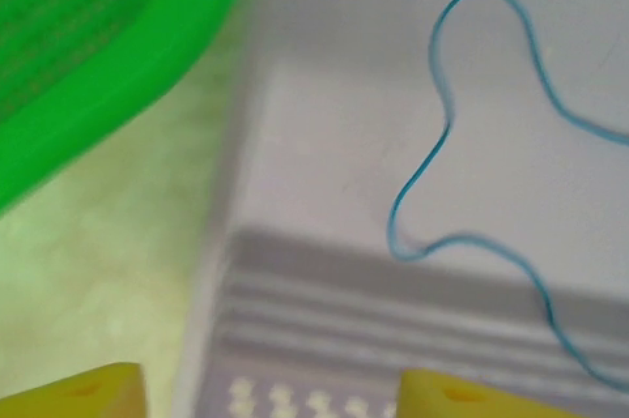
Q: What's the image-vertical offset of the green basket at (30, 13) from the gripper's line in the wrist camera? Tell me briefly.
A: Approximately 0.051 m up.
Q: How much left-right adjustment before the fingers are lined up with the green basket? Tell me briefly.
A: Approximately 0.095 m to the left.
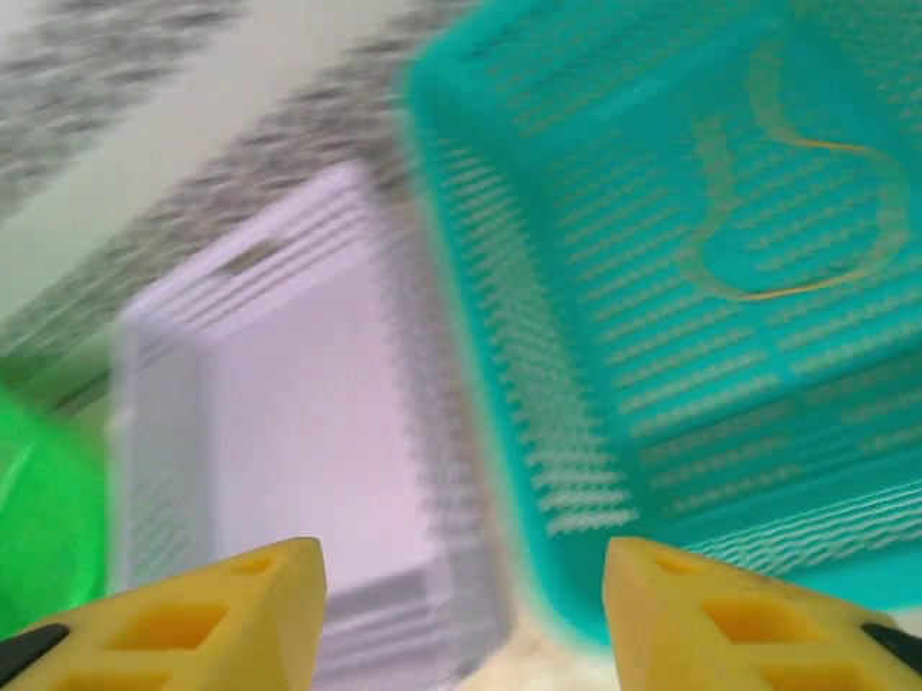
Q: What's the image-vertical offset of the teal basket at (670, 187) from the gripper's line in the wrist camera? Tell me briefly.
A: Approximately 0.010 m up.
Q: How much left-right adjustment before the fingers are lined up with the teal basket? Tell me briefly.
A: Approximately 0.133 m to the right.
